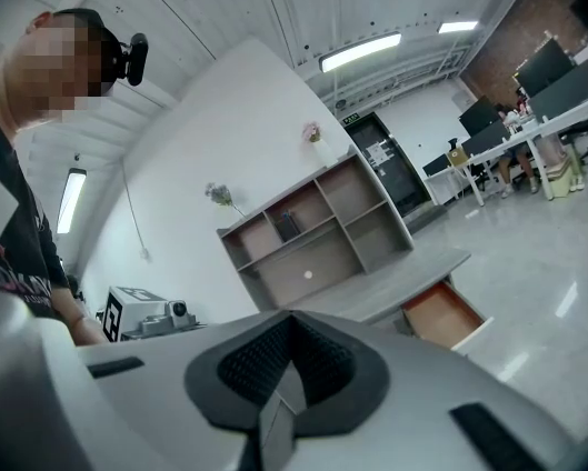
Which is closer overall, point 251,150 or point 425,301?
point 425,301

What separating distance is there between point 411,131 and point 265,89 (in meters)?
3.10

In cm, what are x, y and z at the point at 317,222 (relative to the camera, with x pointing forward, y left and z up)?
(81.6, -11.5, 6.2)

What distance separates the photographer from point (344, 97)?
1913mm

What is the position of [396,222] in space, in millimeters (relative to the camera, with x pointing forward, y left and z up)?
(708, -472, 57)

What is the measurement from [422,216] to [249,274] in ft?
9.19

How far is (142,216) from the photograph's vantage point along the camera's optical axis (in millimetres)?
1078

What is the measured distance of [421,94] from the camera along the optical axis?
7.603 ft

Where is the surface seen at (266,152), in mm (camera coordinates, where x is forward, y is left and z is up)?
(849, 151, 451)

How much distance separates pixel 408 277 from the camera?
1.527 feet

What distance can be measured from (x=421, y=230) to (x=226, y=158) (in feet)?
8.89

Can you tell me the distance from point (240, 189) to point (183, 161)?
1.704ft

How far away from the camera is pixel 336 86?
5.432 ft

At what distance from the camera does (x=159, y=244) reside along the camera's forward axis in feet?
3.43

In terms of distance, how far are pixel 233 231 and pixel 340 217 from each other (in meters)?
0.54

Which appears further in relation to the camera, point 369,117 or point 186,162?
point 369,117

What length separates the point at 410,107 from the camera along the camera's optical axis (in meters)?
2.42

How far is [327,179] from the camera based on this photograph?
2.564 feet

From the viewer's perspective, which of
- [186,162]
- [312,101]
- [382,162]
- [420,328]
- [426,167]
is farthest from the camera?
[382,162]

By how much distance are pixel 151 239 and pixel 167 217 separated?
263 mm

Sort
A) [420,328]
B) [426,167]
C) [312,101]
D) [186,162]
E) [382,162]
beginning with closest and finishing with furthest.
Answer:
[420,328], [312,101], [186,162], [426,167], [382,162]

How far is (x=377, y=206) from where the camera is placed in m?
0.67

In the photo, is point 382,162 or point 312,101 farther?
point 382,162
